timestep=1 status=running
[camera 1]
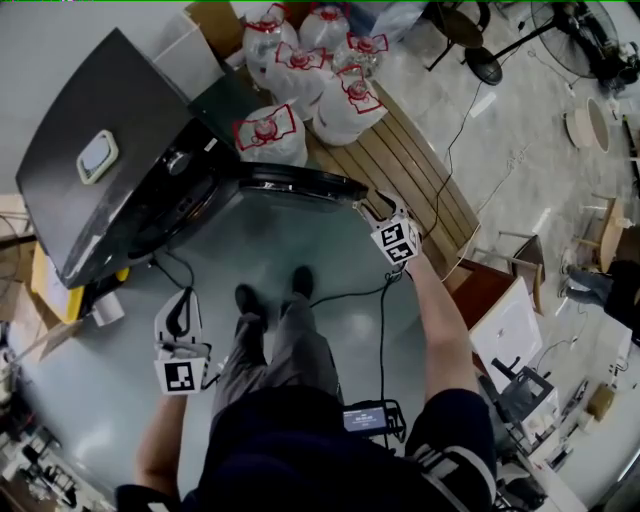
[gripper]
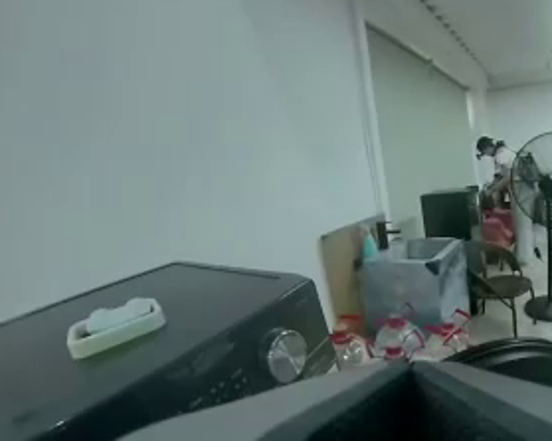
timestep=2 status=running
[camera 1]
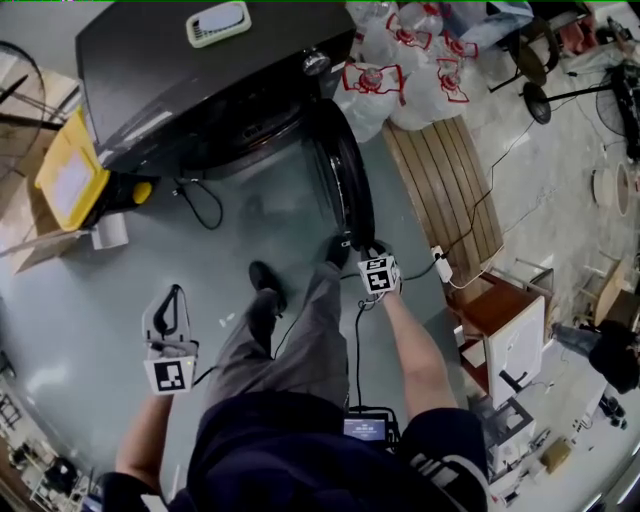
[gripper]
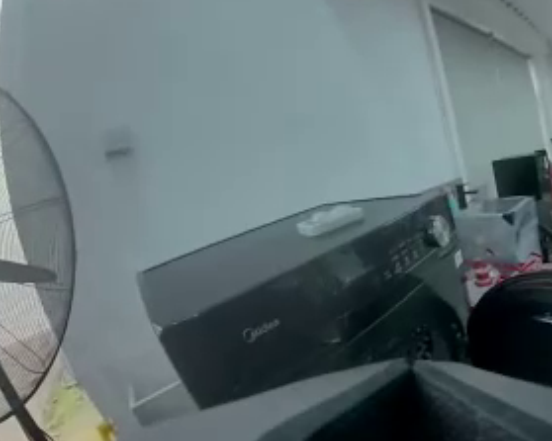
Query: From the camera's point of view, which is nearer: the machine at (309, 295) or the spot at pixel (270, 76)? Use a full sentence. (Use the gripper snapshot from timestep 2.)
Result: Of the machine at (309, 295) and the spot at pixel (270, 76), the camera is closer to the machine at (309, 295).
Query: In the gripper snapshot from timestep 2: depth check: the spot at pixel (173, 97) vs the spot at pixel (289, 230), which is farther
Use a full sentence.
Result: Out of the spot at pixel (173, 97) and the spot at pixel (289, 230), the one further from the camera is the spot at pixel (173, 97).
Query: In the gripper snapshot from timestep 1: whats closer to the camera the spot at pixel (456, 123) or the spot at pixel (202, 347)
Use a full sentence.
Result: Measured from the camera, the closer of the spot at pixel (456, 123) and the spot at pixel (202, 347) is the spot at pixel (202, 347).
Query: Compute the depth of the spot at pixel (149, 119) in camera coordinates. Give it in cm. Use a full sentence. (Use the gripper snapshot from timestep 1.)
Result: The picture puts the spot at pixel (149, 119) at a depth of 110 centimetres.
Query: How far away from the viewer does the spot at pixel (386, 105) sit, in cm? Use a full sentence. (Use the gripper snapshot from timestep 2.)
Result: The spot at pixel (386, 105) has a depth from the camera of 165 centimetres.
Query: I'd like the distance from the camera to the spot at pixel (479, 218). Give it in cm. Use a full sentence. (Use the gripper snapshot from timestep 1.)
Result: The depth at the spot at pixel (479, 218) is 214 centimetres.
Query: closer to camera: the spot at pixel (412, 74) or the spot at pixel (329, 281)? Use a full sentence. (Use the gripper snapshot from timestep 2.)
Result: Of the spot at pixel (412, 74) and the spot at pixel (329, 281), the shallower in depth is the spot at pixel (329, 281).
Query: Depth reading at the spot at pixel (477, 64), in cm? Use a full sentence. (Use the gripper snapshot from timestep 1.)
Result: Looking through the camera, the spot at pixel (477, 64) is about 377 centimetres away.
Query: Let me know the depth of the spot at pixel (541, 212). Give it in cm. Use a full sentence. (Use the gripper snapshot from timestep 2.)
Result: The z-distance from the camera to the spot at pixel (541, 212) is 168 centimetres.
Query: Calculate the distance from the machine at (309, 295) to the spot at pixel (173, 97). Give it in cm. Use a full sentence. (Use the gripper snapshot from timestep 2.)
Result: In the real scene, the machine at (309, 295) and the spot at pixel (173, 97) are separated by 102 centimetres, point to point.
